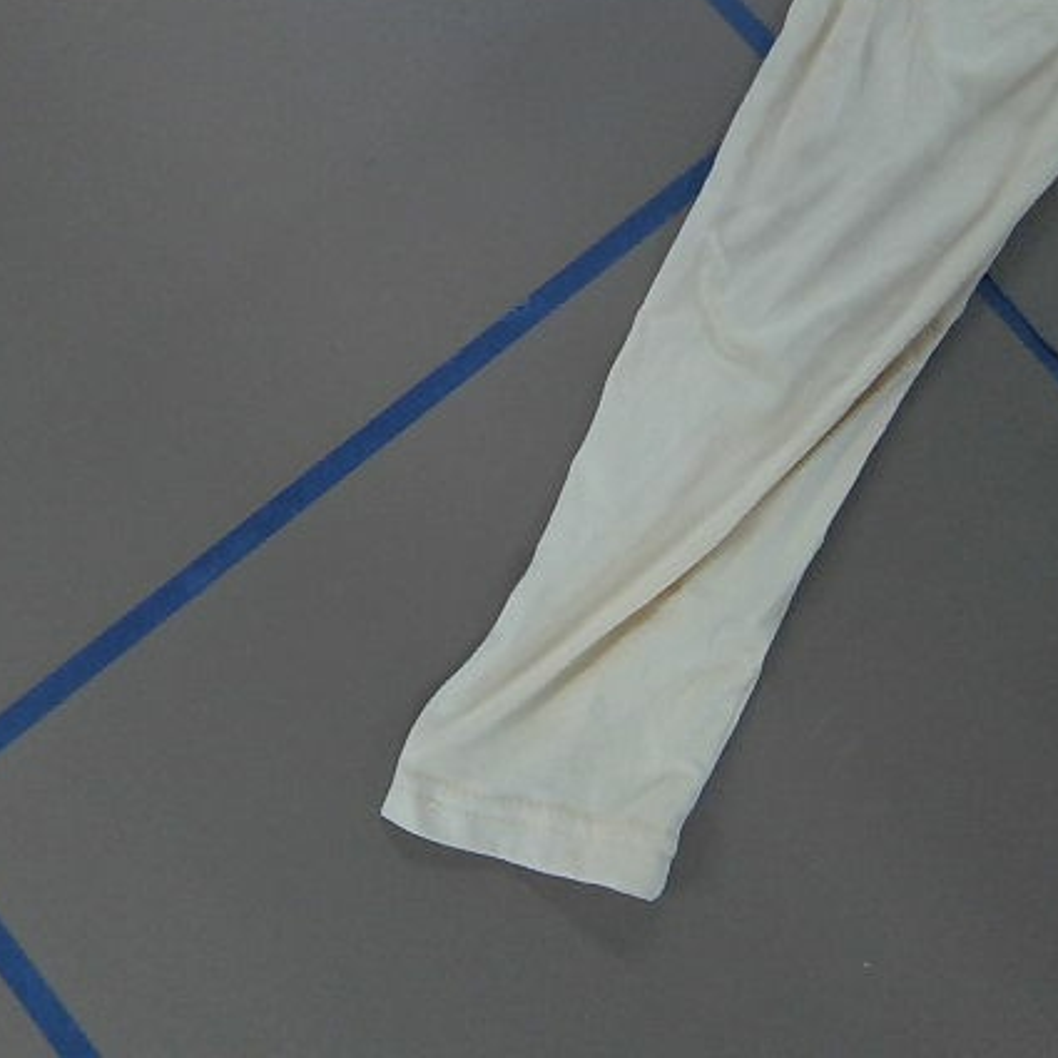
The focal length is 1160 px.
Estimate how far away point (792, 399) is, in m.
0.399
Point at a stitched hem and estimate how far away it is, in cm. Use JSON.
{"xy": [531, 835], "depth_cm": 37.6}
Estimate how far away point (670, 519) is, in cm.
39.1
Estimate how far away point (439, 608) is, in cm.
39.3
